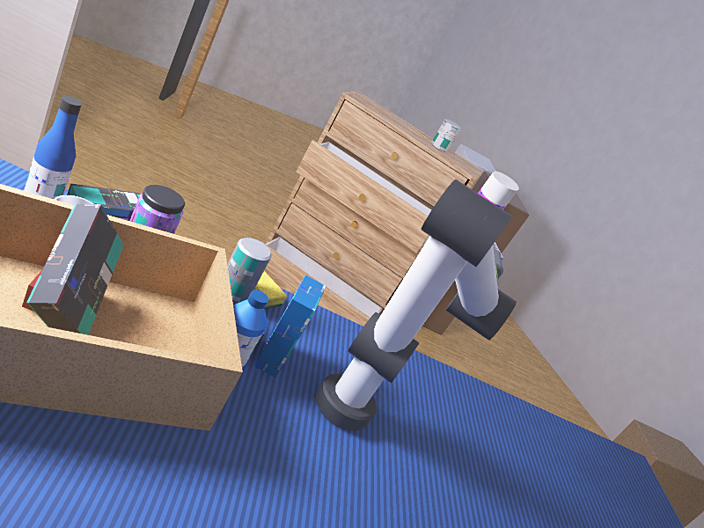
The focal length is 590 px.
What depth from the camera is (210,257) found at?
102.1cm

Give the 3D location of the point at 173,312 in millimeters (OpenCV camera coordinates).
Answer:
(-305, 84, 1016)

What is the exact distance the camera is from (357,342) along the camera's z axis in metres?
0.939

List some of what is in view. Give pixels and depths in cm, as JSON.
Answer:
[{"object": "bottle", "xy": [55, 153], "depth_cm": 96.6}, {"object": "box", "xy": [290, 326], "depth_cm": 96.5}, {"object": "can", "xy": [246, 267], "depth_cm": 106.9}]

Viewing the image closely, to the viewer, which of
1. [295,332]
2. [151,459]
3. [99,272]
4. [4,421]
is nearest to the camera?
[4,421]

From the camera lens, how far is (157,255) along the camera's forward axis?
99.3 cm

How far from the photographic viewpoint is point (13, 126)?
2.216 meters

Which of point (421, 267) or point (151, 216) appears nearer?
point (421, 267)

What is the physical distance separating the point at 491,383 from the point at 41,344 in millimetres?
2398

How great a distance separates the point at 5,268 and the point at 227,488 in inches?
18.95

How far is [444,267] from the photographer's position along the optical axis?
2.599 feet

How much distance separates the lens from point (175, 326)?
3.250 feet

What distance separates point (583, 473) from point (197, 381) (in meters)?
0.873

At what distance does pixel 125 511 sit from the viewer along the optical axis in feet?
2.268

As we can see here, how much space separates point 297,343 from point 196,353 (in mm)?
220

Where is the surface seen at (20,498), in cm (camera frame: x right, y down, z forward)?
(-36.0, 25.5, 64.6)

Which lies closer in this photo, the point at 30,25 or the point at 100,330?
the point at 100,330

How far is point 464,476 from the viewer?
104.5cm
